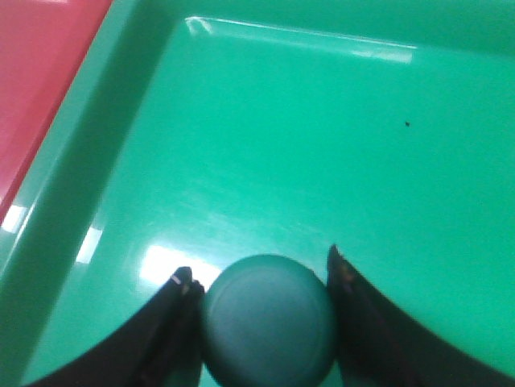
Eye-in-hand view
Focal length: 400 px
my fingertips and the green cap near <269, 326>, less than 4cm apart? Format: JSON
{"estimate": true}

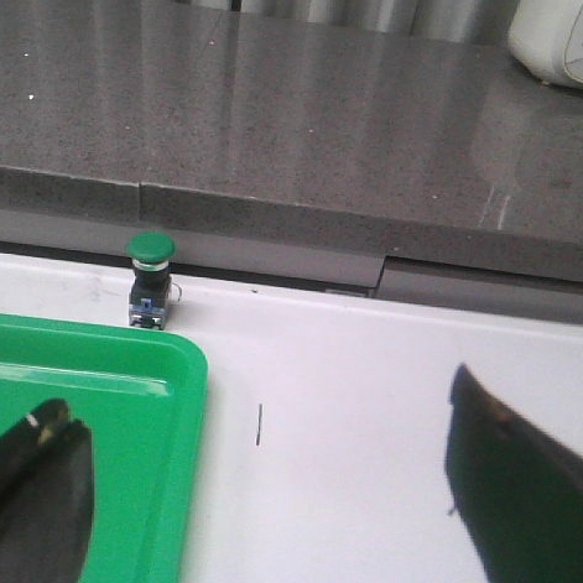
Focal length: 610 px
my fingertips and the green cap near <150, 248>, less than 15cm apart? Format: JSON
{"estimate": false}

